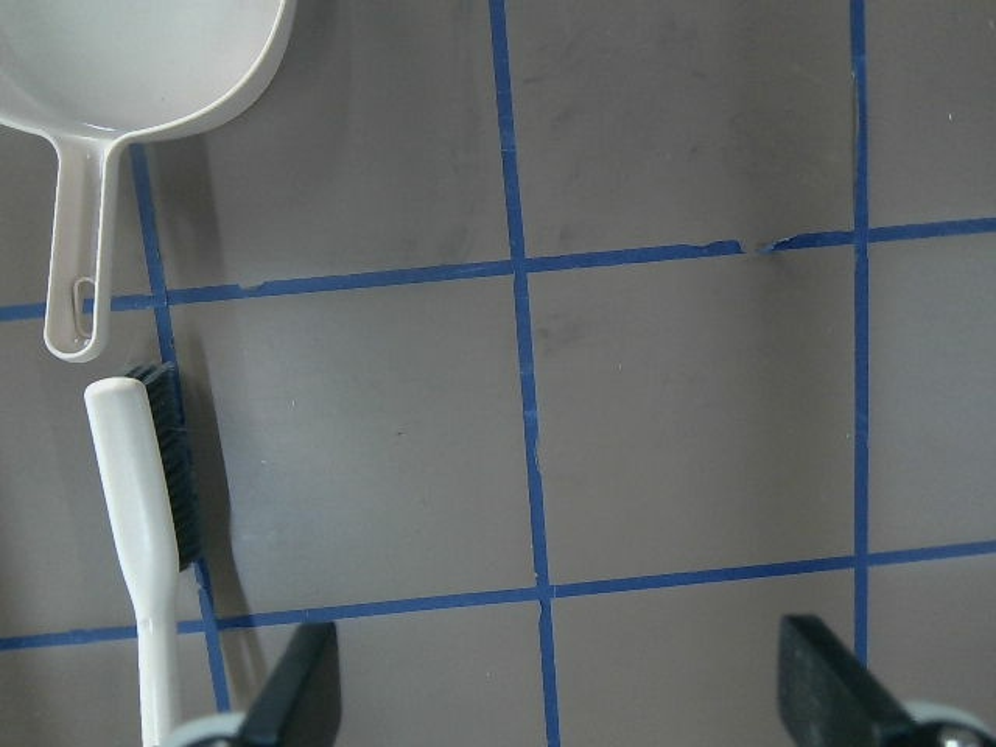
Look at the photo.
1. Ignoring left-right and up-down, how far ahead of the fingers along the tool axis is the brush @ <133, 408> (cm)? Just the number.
28.2
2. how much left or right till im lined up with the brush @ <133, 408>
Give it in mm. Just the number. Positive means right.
-238
